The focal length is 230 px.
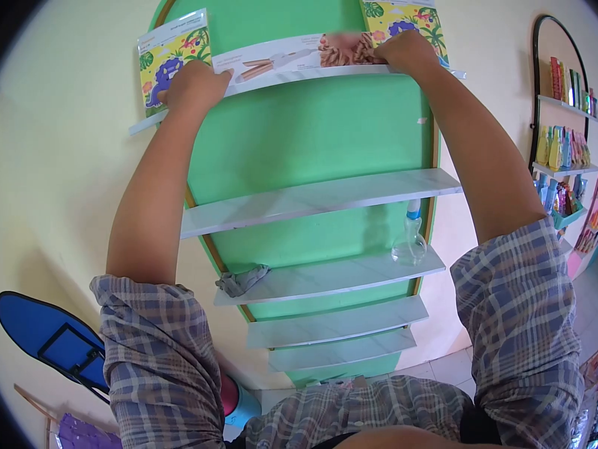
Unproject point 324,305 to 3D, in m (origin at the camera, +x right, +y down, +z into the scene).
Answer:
(0.085, 0.278, 0.752)

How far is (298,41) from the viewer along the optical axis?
0.982ft

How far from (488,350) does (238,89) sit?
46.2 centimetres

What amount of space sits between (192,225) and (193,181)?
0.128 m

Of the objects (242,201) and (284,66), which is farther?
(242,201)

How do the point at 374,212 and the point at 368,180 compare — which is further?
the point at 374,212

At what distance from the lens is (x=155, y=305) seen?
0.589 ft

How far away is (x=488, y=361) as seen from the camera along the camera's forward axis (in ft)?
0.426

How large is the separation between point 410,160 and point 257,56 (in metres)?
0.401

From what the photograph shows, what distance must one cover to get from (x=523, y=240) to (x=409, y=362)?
1373 millimetres

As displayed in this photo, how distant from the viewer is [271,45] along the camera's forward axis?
11.93 inches

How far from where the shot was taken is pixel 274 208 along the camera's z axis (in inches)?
17.42

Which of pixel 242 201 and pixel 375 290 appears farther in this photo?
pixel 375 290

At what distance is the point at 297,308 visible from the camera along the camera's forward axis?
760 mm

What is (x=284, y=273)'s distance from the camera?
61.8 centimetres

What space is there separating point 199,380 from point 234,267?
468 mm

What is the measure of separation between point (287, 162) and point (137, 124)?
0.326 metres

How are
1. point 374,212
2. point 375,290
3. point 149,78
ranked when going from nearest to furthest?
point 149,78
point 374,212
point 375,290

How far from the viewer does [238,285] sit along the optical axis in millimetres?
558

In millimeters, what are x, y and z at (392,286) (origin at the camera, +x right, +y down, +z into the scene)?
(322, 215, 729)

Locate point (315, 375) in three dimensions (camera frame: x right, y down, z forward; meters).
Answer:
(0.081, 0.872, 1.123)

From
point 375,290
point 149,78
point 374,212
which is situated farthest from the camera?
point 375,290

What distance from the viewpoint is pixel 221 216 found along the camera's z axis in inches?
17.84
